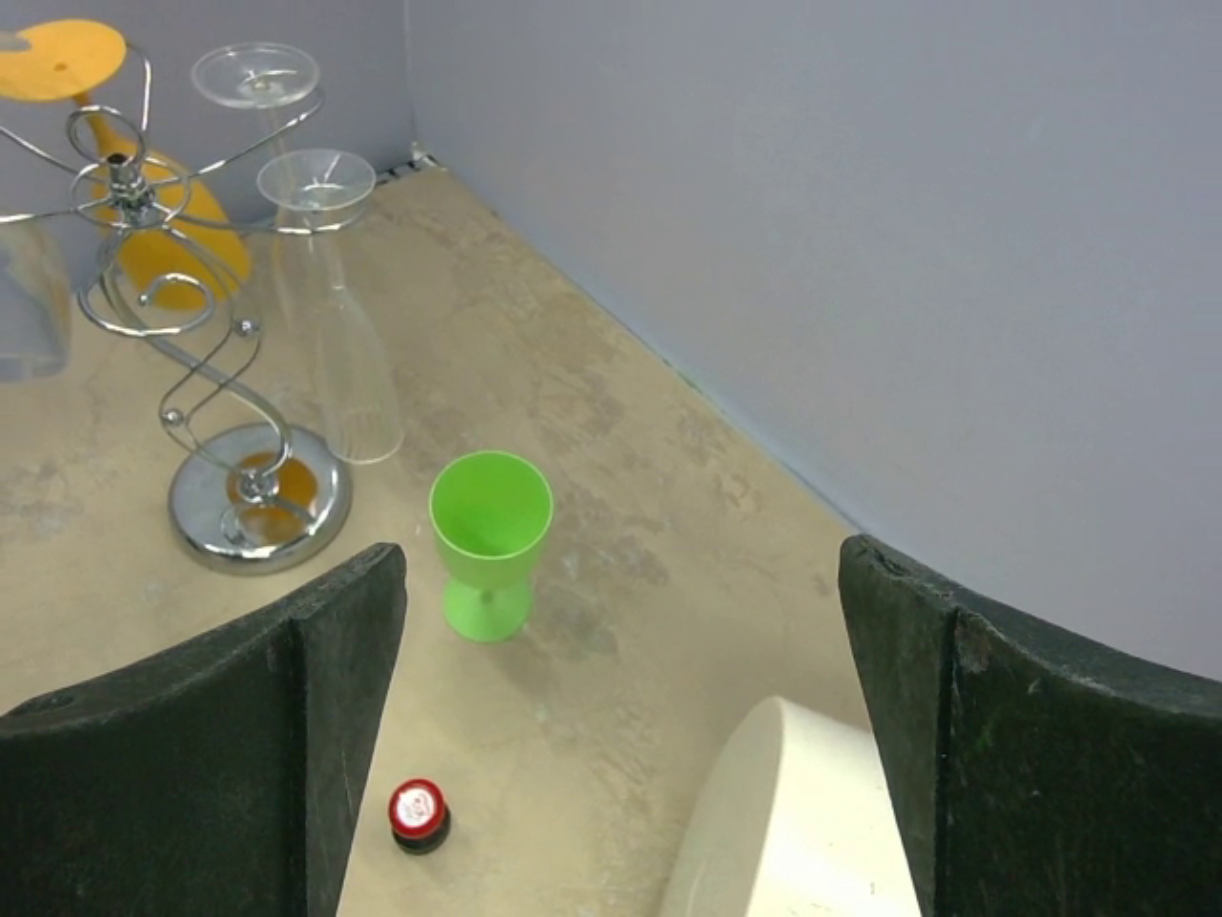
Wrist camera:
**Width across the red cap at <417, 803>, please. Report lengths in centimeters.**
Somewhere near 3.4 cm.

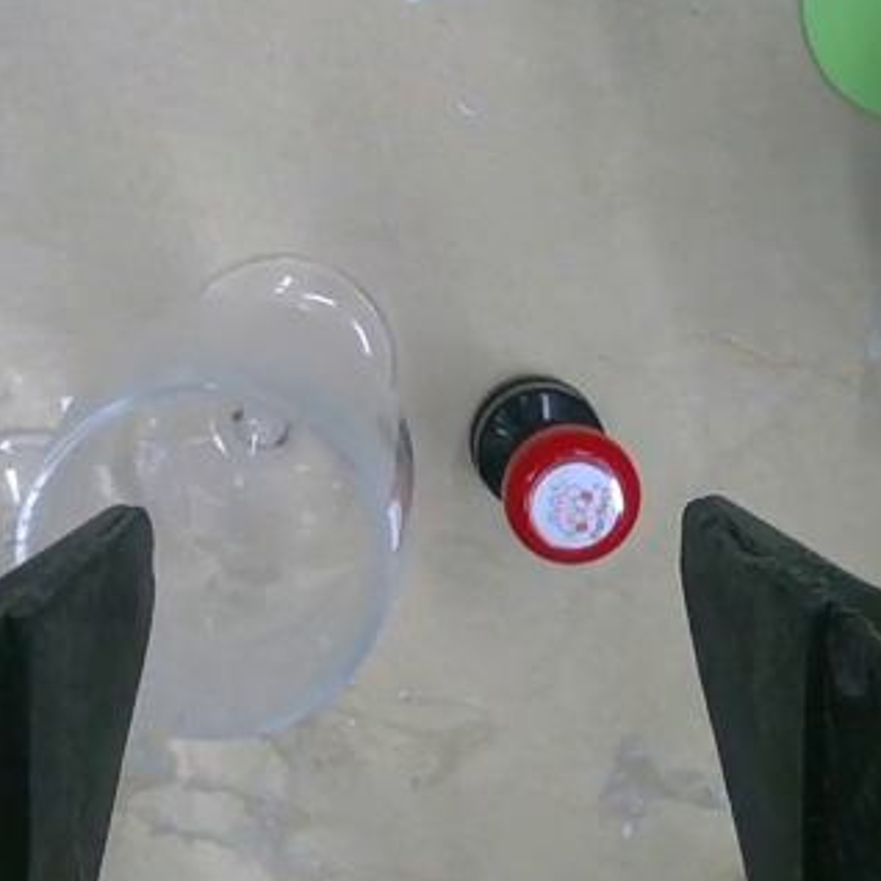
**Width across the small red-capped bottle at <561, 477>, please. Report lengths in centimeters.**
Somewhere near 3.1 cm.

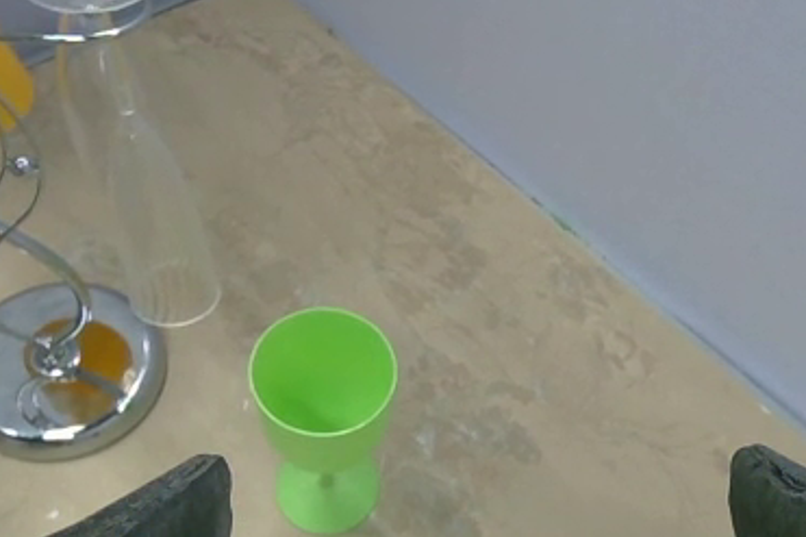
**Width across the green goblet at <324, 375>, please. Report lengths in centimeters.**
Somewhere near 6.6 cm.

